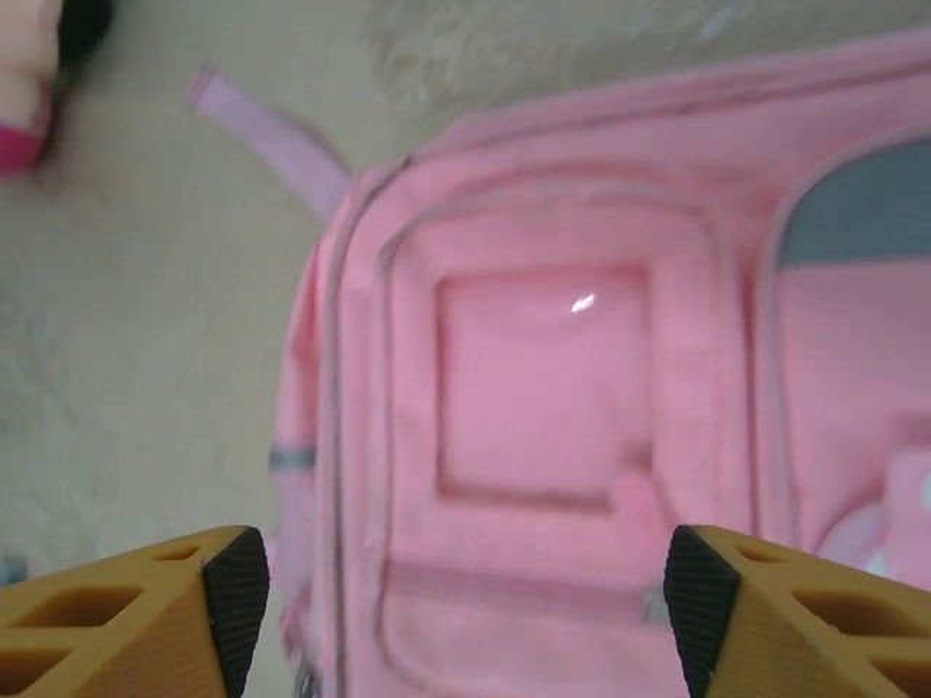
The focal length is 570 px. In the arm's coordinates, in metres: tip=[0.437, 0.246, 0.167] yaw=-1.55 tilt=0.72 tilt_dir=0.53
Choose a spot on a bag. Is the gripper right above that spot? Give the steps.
Bag: pixel (621, 313)
Spot straight below the gripper: (577, 497)
Gap right in the picture ≈ 0.015 m
Gap up in the picture ≈ 0.054 m
Picture right, in the arm's axes = (cos(yaw), sin(yaw)) = (cos(-1.55), sin(-1.55)) = (0.021, -1.000)
Picture up, in the arm's axes = (-sin(yaw), cos(yaw)) = (1.000, 0.021)
Move = gap right · picture right + gap up · picture up = 0.015 · (0.021, -1.000) + 0.054 · (1.000, 0.021) = (0.054, -0.014) m
Goal = tip + move = (0.437, 0.246) + (0.054, -0.014) = (0.491, 0.232) m
Length of the move = √(0.054² + (-0.014)²) = 0.056 m
Lined up (within 0.02 m)? 0.056 ≥ 0.02, so no
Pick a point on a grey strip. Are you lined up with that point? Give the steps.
Grey strip: pixel (285, 458)
Spot straight below the gripper: (577, 497)
Gap right in the picture ≈ -0.122 m
Gap up in the picture ≈ 0.009 m
Picture right, in the arm's axes = (cos(yaw), sin(yaw)) = (cos(-1.55), sin(-1.55)) = (0.021, -1.000)
Picture up, in the arm's axes = (-sin(yaw), cos(yaw)) = (1.000, 0.021)
Move = gap right · picture right + gap up · picture up = -0.122 · (0.021, -1.000) + 0.009 · (1.000, 0.021) = (0.006, 0.122) m
Goal = tip + move = (0.437, 0.246) + (0.006, 0.122) = (0.443, 0.368) m
Length of the move = √(0.006² + 0.122²) = 0.122 m
Lined up (within 0.02 m)? 0.122 ≥ 0.02, so no
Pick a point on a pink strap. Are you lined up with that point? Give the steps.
Pink strap: pixel (293, 151)
Spot straight below the gripper: (577, 497)
Gap right in the picture ≈ -0.167 m
Gap up in the picture ≈ 0.173 m
Picture right, in the arm's axes = (cos(yaw), sin(yaw)) = (cos(-1.55), sin(-1.55)) = (0.021, -1.000)
Picture up, in the arm's axes = (-sin(yaw), cos(yaw)) = (1.000, 0.021)
Move = gap right · picture right + gap up · picture up = -0.167 · (0.021, -1.000) + 0.173 · (1.000, 0.021) = (0.169, 0.171) m
Goal = tip + move = (0.437, 0.246) + (0.169, 0.171) = (0.606, 0.417) m
Length of the move = √(0.169² + 0.171²) = 0.240 m
Lined up (within 0.02 m)? 0.240 ≥ 0.02, so no
